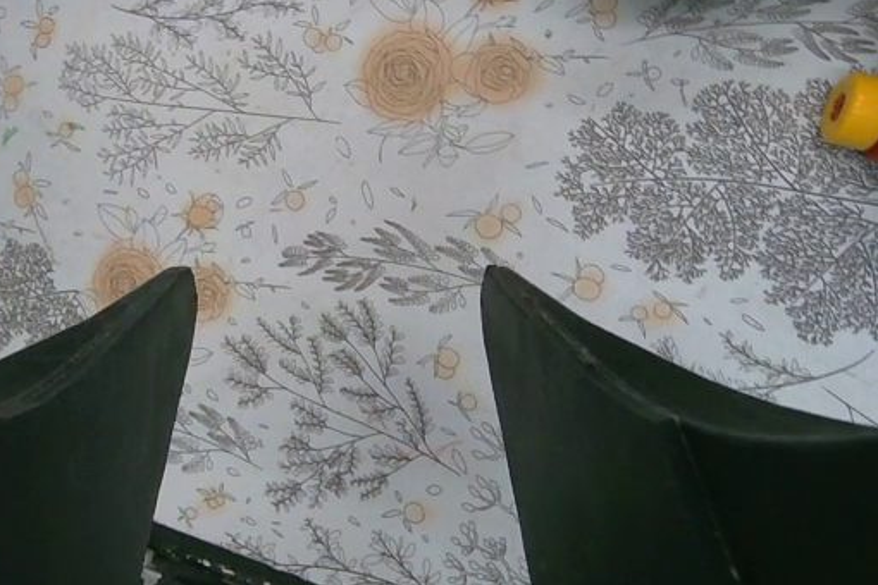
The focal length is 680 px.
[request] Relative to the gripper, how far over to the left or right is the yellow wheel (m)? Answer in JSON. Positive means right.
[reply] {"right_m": 0.183}
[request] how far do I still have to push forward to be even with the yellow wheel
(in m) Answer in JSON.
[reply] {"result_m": 0.093}
